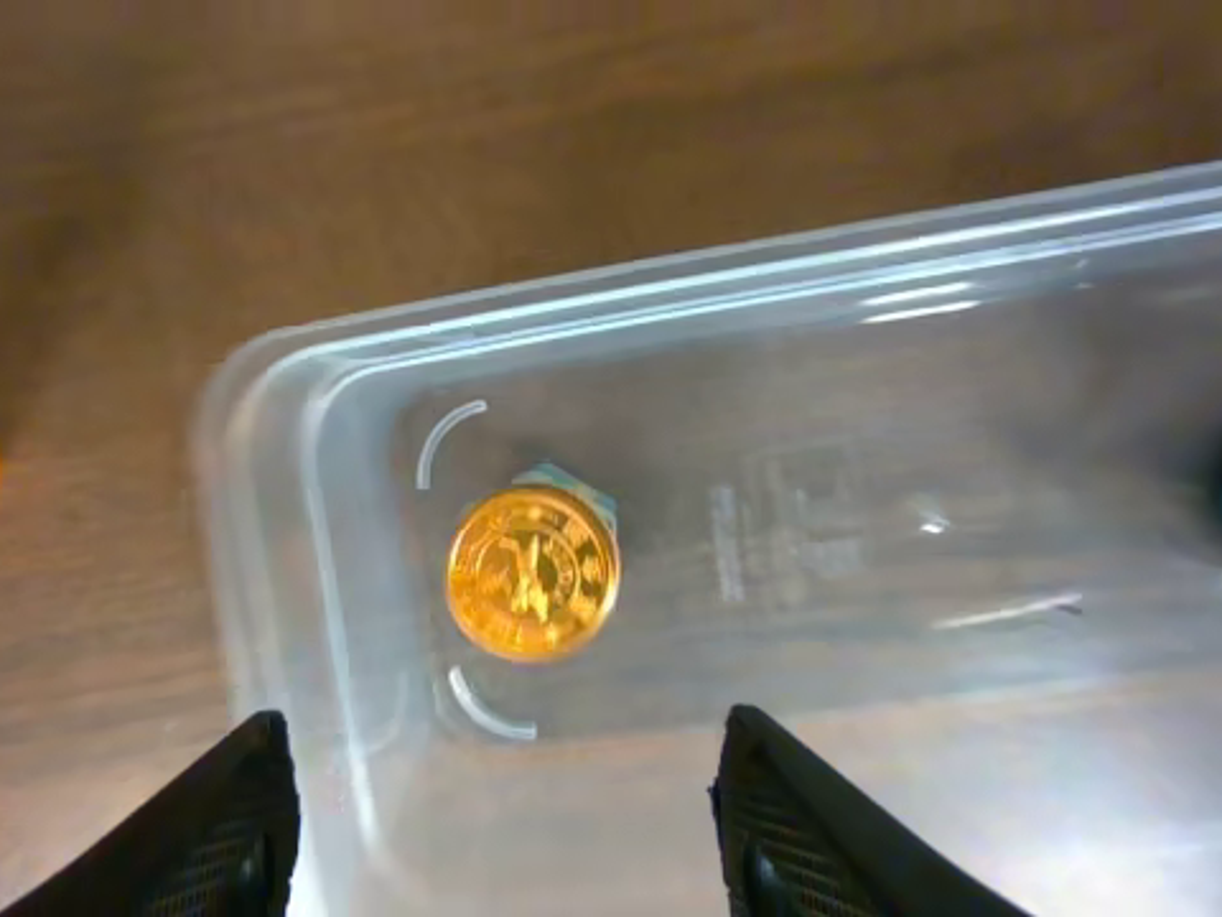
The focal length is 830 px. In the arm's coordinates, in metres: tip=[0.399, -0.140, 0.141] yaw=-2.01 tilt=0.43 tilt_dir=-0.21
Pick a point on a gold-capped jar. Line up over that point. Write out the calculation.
Gold-capped jar: at (530, 571)
Where the gripper would land: (552, 594)
Error right in the picture ~ -0.005 m
Error up in the picture ~ 0.005 m
Picture right, in the arm's axes = (cos(yaw), sin(yaw)) = (cos(-2.01), sin(-2.01)) = (-0.425, -0.905)
Picture up, in the arm's axes = (-sin(yaw), cos(yaw)) = (0.905, -0.425)
Move = error right * picture right + error up * picture up = -0.005 * (-0.425, -0.905) + 0.005 * (0.905, -0.425) = (0.007, 0.002) m
Goal = tip + move = (0.399, -0.140) + (0.007, 0.002) = (0.406, -0.138) m
Length of the move = sqrt(0.007**2 + 0.002**2) = 0.007 m
Lined up before moving (within 0.02 m)? 0.007 < 0.02, so yes
